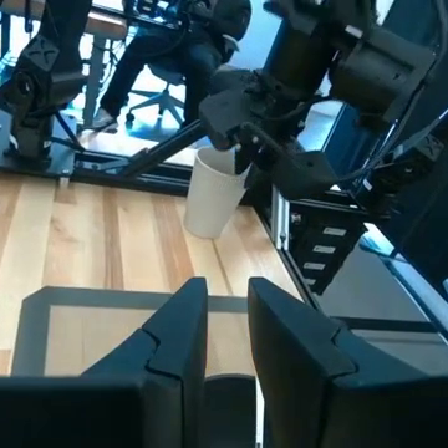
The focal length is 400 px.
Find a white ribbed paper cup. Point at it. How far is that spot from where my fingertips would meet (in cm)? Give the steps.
Where the fingertips would meet: at (230, 298), depth ~ 11.0 cm
White ribbed paper cup: at (217, 191), depth ~ 52.7 cm
Ahead = object depth - fingertip depth = 52.7 - 11.0 = 41.7 cm
Right of the fingertips ~ 2.1 cm
Down from the fingertips ~ -6.7 cm
Total distance = sqrt(ahead**2 + right**2 + down**2) = sqrt(41.7**2 + 2.1**2 + (-6.7)**2) = 42.3 cm
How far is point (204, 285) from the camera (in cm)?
9.9
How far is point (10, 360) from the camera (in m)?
0.349
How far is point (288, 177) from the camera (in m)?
0.402
